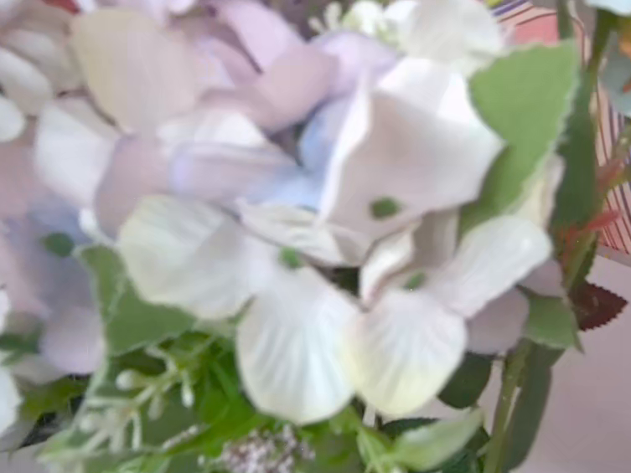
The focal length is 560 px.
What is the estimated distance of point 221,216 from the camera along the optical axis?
0.295 ft

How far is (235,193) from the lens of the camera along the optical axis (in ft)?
0.295

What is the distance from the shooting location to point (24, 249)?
0.360 feet

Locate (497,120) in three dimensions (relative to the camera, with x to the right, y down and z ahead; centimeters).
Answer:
(2.9, -1.8, 8.6)

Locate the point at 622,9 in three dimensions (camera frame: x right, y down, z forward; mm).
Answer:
(52, -37, 87)

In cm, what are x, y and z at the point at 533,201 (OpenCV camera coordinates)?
(3.4, -0.5, 8.3)

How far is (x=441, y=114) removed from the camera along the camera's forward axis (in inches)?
3.27

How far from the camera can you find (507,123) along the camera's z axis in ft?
0.279

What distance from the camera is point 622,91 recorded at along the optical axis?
0.122 meters

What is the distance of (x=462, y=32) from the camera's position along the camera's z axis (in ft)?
0.300

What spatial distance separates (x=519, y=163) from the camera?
84 millimetres

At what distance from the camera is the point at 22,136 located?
109mm
